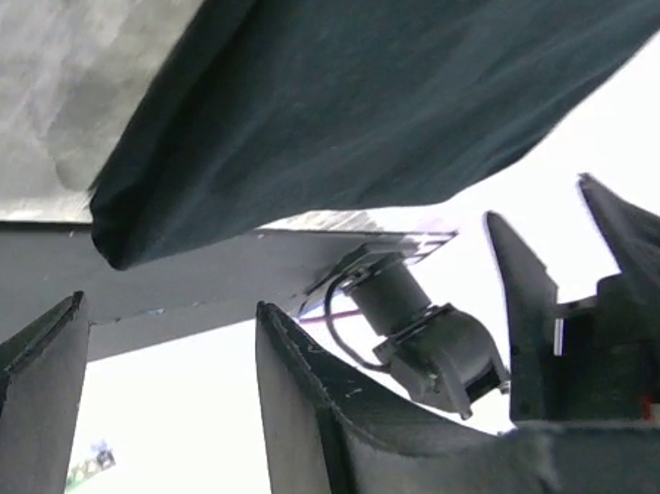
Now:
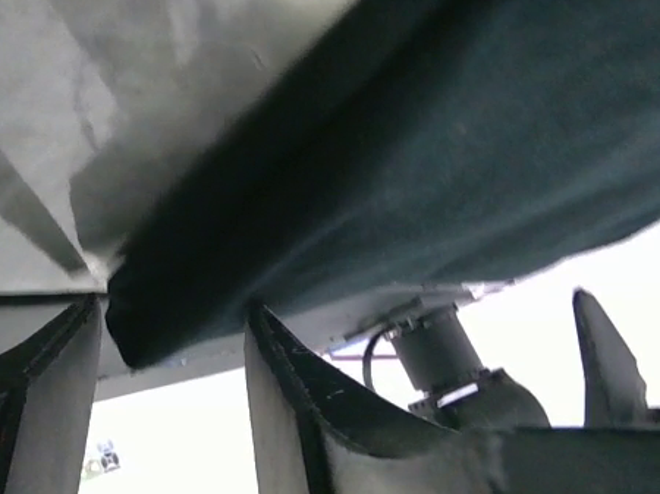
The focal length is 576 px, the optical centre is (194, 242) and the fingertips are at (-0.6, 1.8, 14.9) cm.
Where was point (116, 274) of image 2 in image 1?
[95, 201]
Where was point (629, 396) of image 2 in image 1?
[541, 296]
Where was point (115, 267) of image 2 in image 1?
[93, 193]
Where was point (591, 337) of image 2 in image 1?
[501, 251]
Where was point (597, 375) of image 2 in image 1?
[509, 281]
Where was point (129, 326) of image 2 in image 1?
[113, 239]
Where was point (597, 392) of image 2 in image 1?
[511, 294]
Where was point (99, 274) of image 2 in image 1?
[81, 203]
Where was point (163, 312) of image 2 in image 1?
[136, 223]
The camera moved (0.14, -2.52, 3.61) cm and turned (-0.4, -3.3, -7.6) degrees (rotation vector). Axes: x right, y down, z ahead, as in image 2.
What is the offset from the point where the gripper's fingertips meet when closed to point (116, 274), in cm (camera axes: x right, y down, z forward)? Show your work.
Same point in image 1: (95, 201)
Lens distortion: small
Without the rotation = (95, 201) rotated by (0.4, 3.3, 7.6) degrees = (135, 187)
Parallax in y = 187 - 274 = -87 px
Pixels from centre = 187 - 242 = -55 px
Depth = (focal length * move down - pixels from centre * move ahead) / parallax = (576 * (-2.52) - (-55) * 3.61) / (-87) = (-1451.52 - (-198.55)) / (-87) = -1252.97 / (-87) = 14.4 cm
Right of the camera = (x - centre x) * depth / focal length = (116 - 194) * 14.4 / 576 = -2.0 cm
Down from the camera = (y - centre y) * depth / focal length = (274 - 242) * 14.4 / 576 = 0.8 cm
Offset = (right, down, depth) - fingertips = (-2.0, 0.8, 14.4) - (-0.6, 1.8, 14.9) = (-1.4, -1.0, -0.5) cm
Between the fingers? maybe
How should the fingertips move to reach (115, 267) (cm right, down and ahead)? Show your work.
Same point in image 1: (93, 193)
Lens distortion: small
Without the rotation = (93, 193) rotated by (0.4, 3.3, 7.6) degrees = (134, 179)
Parallax in y = 179 - 267 = -88 px
Pixels from centre = 179 - 242 = -63 px
Depth = (focal length * move down - pixels from centre * move ahead) / parallax = (576 * (-2.52) - (-63) * 3.61) / (-88) = (-1451.52 - (-227.43)) / (-88) = -1224.09 / (-88) = 13.9 cm
Right of the camera = (x - centre x) * depth / focal length = (115 - 194) * 13.9 / 576 = -1.9 cm
Down from the camera = (y - centre y) * depth / focal length = (267 - 242) * 13.9 / 576 = 0.6 cm
Offset = (right, down, depth) - fingertips = (-1.9, 0.6, 13.9) - (-0.6, 1.8, 14.9) = (-1.3, -1.2, -1.0) cm
Between the fingers? maybe
